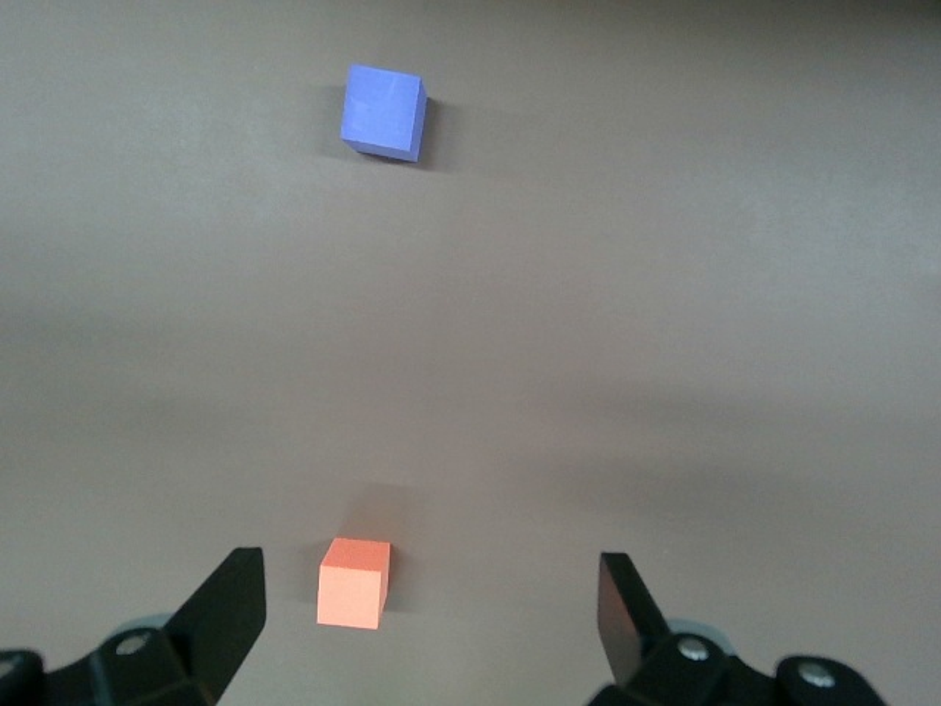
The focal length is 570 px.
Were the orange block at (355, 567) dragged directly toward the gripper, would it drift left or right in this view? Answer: right
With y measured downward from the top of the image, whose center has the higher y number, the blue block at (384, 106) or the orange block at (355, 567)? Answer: the orange block
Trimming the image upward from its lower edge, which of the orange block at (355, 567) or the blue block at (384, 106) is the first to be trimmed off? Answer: the orange block
